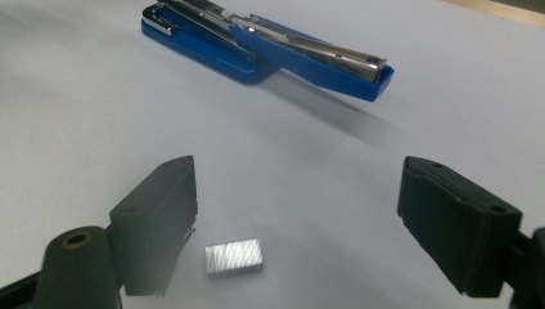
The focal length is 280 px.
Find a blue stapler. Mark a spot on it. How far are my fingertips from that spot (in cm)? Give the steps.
Where the fingertips would meet: at (294, 170), depth ≈ 11.2 cm
Blue stapler: at (247, 46), depth ≈ 19.8 cm
Ahead = object depth − fingertip depth = 19.8 − 11.2 = 8.6 cm
Right of the fingertips ≈ -2.6 cm
Down from the fingertips ≈ -8.2 cm
Straight-line distance = √(ahead² + right² + down²) = √(8.6² + (-2.6)² + (-8.2)²) = 12.2 cm
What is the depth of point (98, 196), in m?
0.14
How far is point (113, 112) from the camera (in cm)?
18.4
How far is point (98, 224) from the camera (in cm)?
13.6
